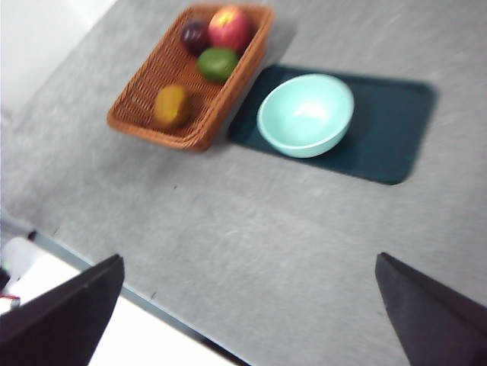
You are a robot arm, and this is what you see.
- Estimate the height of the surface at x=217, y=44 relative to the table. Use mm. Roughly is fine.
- 56 mm
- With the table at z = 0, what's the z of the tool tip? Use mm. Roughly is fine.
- 285 mm
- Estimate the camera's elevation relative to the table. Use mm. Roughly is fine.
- 402 mm
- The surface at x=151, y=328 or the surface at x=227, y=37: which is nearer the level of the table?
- the surface at x=151, y=328
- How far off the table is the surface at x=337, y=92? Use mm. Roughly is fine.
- 51 mm
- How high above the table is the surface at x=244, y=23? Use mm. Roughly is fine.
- 65 mm
